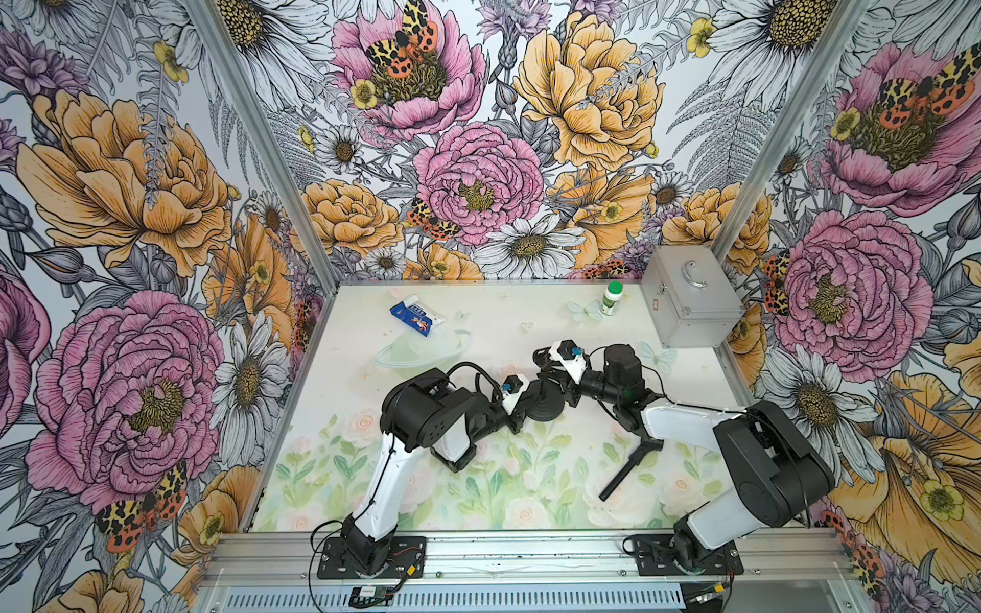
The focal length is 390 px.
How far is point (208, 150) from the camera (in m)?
0.745
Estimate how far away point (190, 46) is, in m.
0.708
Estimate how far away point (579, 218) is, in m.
1.096
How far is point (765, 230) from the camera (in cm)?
98.1
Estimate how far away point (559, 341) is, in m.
0.778
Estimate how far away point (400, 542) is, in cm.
76.7
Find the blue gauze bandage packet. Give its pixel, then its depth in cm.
(423, 320), 109.8 cm
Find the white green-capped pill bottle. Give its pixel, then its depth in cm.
(613, 293), 109.1 cm
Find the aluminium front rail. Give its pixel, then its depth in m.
(454, 553), 0.774 m
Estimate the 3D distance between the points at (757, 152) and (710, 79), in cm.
24.0
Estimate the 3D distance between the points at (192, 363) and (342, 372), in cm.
36.2
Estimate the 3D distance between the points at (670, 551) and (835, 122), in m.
0.913
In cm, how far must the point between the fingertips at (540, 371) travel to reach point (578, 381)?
10.8
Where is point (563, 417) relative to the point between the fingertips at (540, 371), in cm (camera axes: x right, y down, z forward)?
6.3, 12.2, 7.2
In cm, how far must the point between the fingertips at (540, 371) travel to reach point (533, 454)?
19.5
